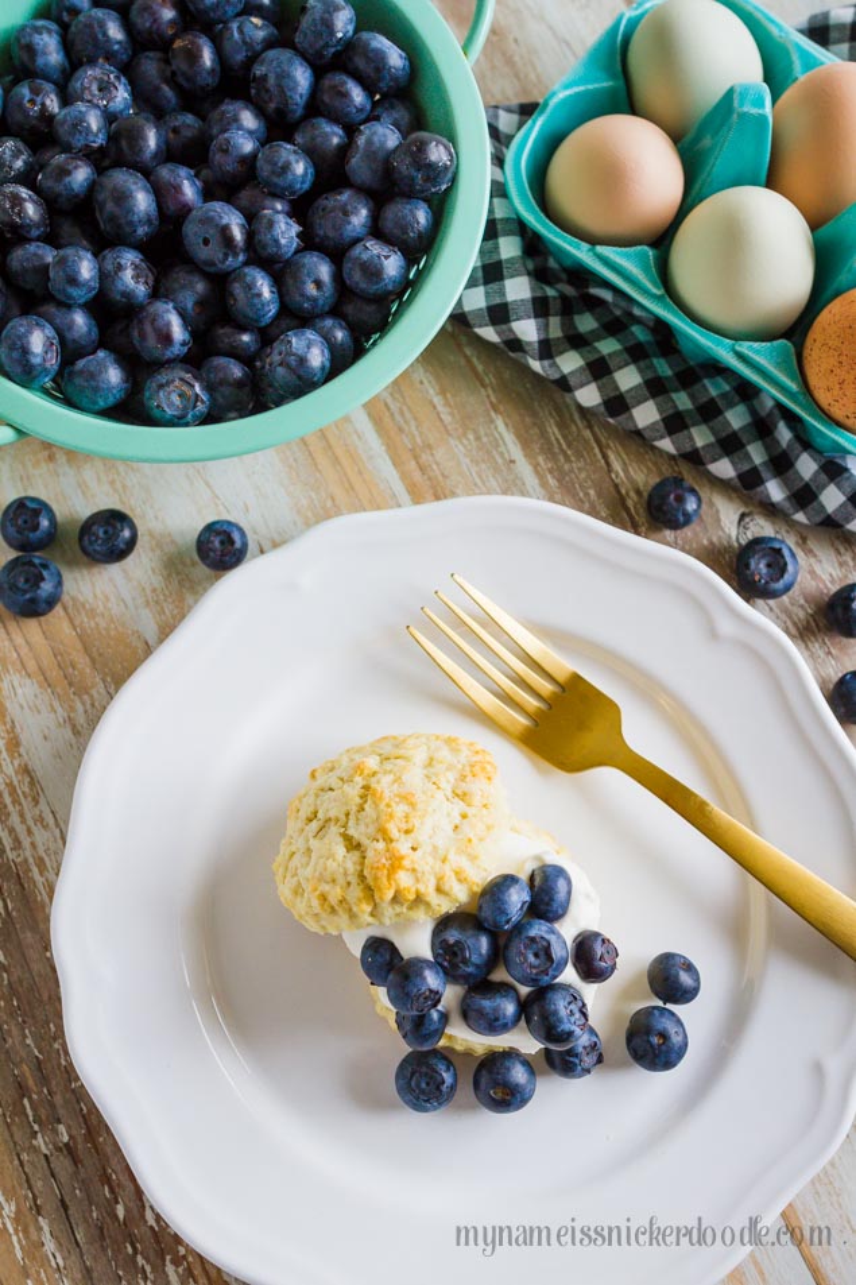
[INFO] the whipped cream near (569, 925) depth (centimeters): 41.8
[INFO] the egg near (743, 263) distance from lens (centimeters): 46.0
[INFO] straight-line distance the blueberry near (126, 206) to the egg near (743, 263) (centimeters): 17.7
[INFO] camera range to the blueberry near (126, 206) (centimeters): 41.1
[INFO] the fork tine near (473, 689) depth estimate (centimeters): 46.0
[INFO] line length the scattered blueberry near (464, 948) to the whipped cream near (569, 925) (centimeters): 3.1
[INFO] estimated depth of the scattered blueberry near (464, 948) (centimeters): 40.4
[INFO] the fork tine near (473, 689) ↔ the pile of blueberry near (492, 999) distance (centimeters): 9.5
